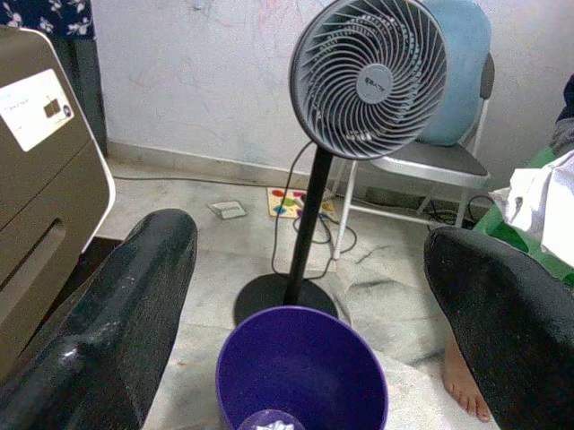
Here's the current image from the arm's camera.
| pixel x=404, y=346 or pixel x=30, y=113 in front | Pixel x=30, y=113 |
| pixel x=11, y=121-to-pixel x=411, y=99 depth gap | 29.9 cm |
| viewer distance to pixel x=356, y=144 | 61.7 cm |
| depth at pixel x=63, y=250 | 34.4 cm |
